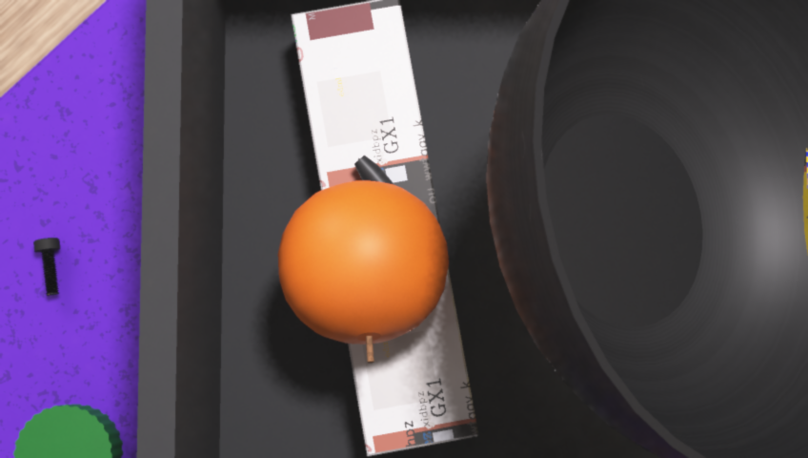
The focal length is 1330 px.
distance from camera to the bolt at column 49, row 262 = 588mm.
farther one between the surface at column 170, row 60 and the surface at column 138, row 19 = The surface at column 138, row 19.
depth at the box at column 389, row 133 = 560mm.
